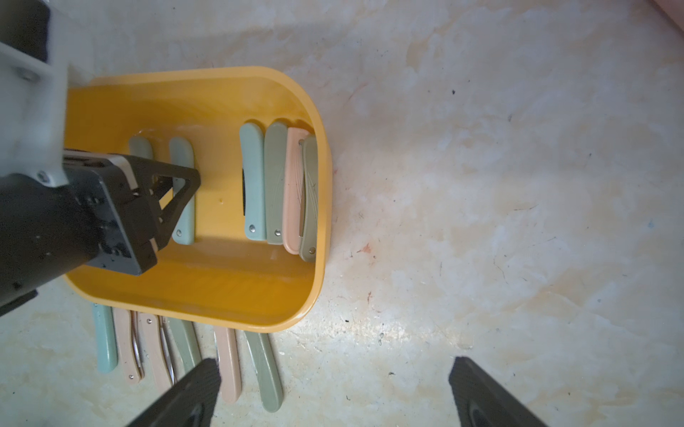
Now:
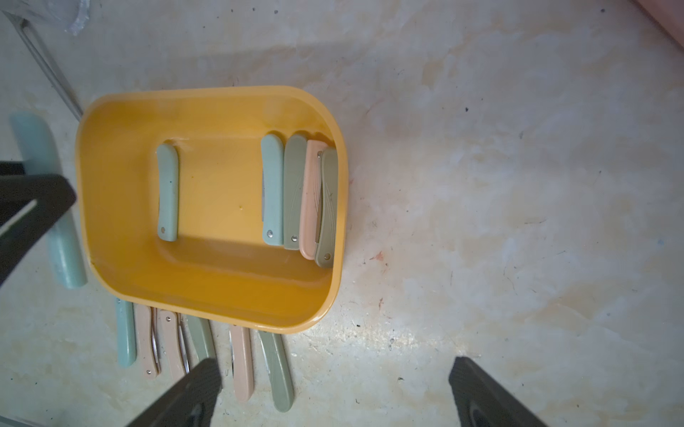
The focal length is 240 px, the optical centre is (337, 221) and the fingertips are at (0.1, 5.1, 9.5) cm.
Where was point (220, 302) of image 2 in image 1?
[203, 302]
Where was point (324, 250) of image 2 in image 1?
[308, 244]
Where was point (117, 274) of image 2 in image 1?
[92, 277]
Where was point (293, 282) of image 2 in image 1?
[279, 278]
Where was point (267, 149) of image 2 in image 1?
[246, 139]
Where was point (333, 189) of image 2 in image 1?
[315, 180]
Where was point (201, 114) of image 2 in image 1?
[175, 102]
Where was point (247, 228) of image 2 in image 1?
[228, 223]
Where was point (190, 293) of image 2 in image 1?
[170, 294]
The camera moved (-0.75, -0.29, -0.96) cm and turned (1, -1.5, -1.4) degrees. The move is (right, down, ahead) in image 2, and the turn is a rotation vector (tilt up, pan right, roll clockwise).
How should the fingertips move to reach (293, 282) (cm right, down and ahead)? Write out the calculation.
Match in image 1: (279, 278)
Lens distortion: small
With the camera's turn undone = (279, 278) rotated by (-1, 1.5, 1.4) degrees = (284, 281)
Shift in x = 284 - 293 = -9 px, too small to triangulate
Depth ≈ 23.5 cm
Right of the camera ≈ -4.3 cm
Down from the camera ≈ 5.6 cm
From the fingertips = (right, down, depth) - fingertips = (-4.3, 5.6, 23.5) - (0.1, 5.1, 9.5) = (-4.4, 0.5, 14.0) cm
Between the fingers? no
